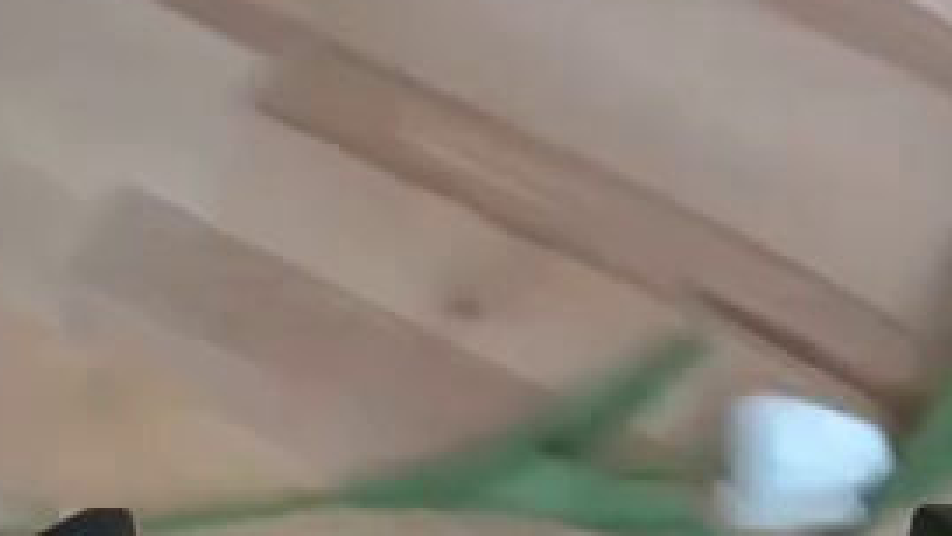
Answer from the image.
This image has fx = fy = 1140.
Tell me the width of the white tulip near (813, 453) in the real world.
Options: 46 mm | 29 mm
46 mm
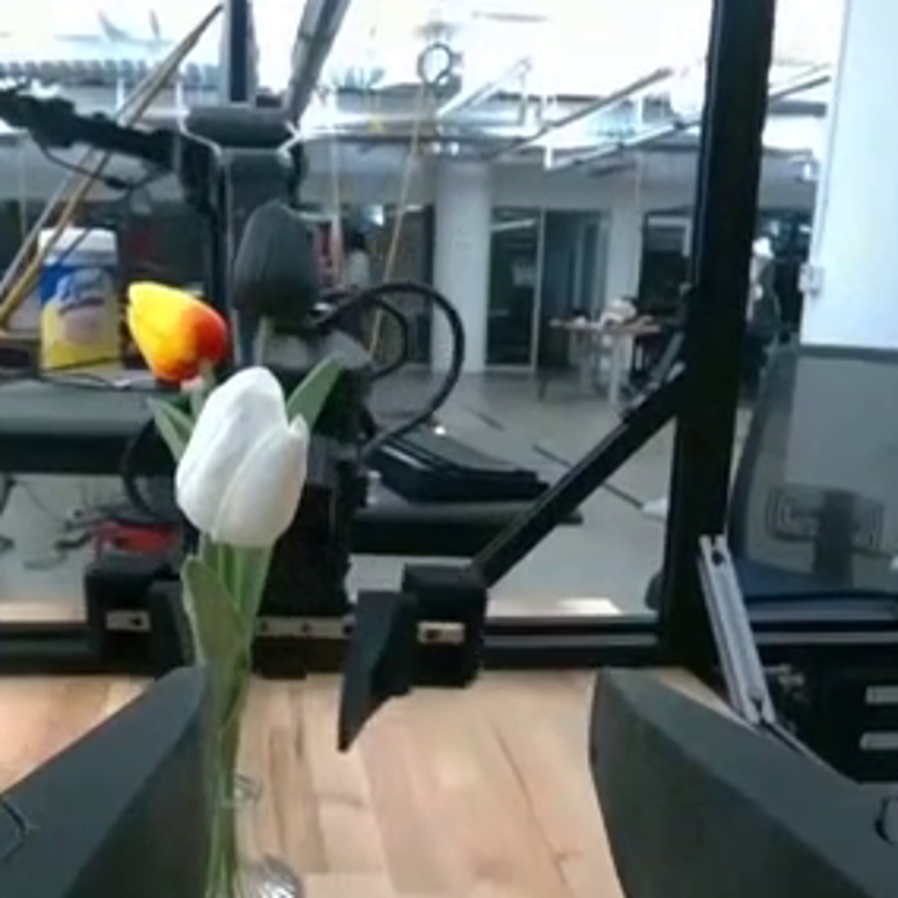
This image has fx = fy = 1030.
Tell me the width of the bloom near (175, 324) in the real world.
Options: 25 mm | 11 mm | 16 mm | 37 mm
37 mm
